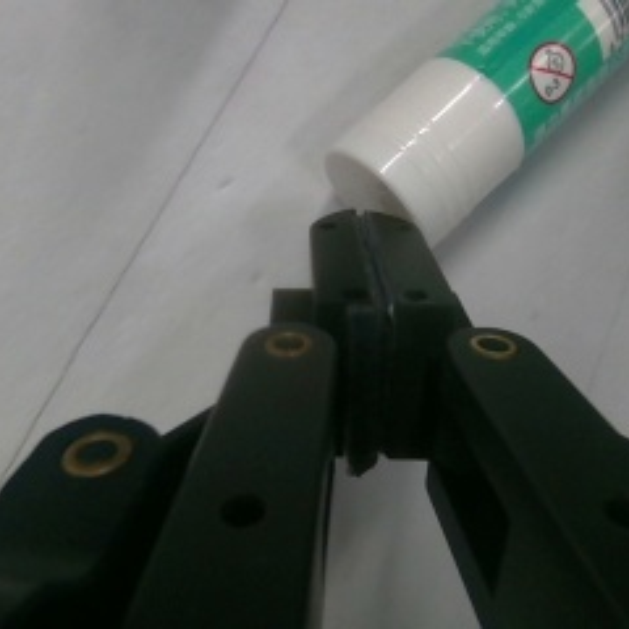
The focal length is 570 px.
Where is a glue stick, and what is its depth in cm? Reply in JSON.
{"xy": [449, 134], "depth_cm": 10.2}
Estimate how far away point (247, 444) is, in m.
0.060
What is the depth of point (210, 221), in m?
0.113
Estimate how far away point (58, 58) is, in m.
0.115
